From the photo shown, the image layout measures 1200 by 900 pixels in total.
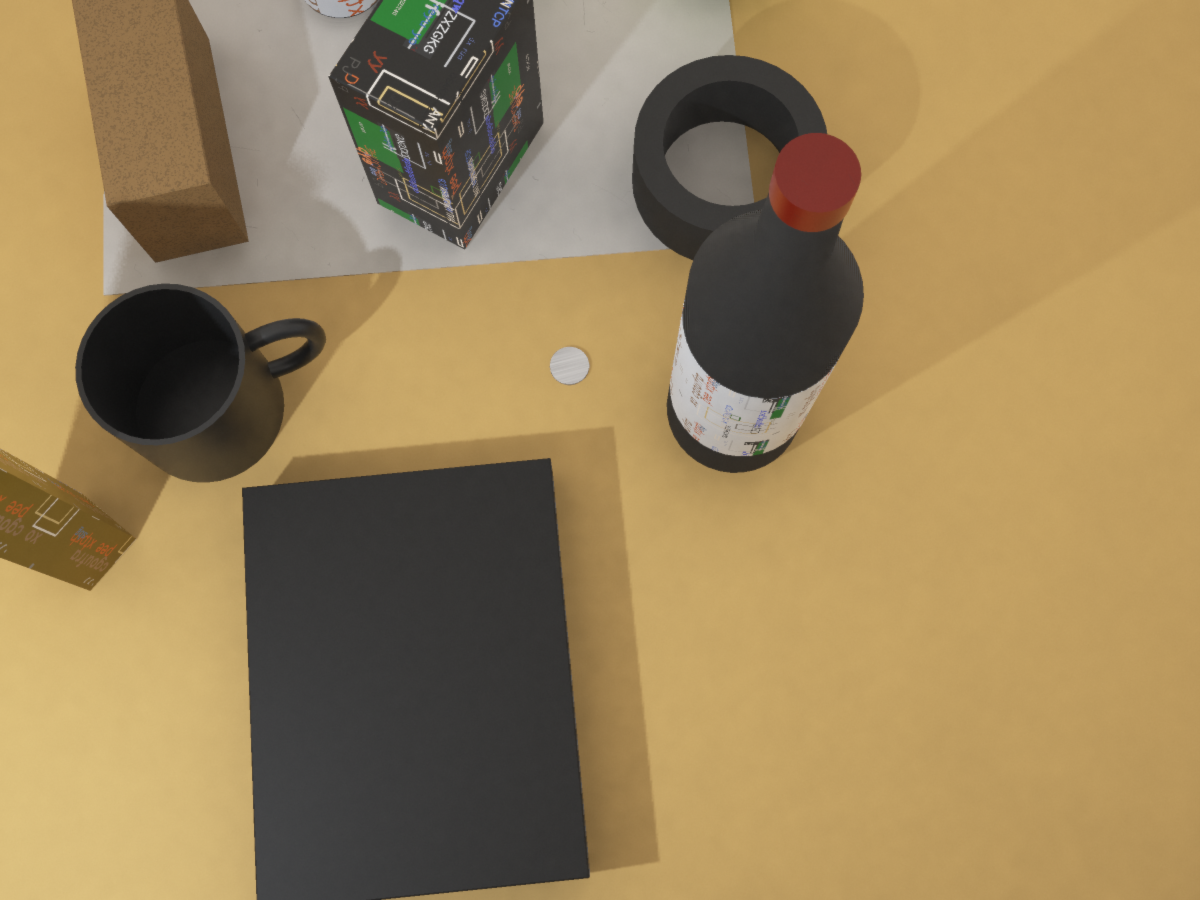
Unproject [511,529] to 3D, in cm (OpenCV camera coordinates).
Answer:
(-4.6, 4.2, 69.7)

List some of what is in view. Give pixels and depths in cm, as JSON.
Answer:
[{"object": "box", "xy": [442, 106], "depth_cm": 63.5}, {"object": "mug", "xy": [186, 377], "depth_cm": 75.4}]

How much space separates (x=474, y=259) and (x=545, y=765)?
11.53 inches

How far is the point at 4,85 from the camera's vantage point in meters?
0.802

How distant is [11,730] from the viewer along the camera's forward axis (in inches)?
27.97

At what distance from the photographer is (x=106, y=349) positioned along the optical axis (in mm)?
696

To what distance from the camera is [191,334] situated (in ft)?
2.450

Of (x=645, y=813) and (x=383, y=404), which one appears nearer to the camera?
(x=645, y=813)

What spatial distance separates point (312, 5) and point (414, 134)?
20.8cm

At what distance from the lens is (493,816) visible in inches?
26.06

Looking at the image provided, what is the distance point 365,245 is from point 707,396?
256mm

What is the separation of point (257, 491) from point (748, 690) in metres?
0.282

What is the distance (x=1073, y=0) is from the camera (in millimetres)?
816

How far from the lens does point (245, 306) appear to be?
2.520 feet

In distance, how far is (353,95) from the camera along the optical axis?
2.116ft

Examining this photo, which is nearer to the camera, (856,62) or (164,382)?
(164,382)

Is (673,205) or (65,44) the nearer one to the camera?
(673,205)

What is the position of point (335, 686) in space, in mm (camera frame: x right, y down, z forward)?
(-135, 120, 677)
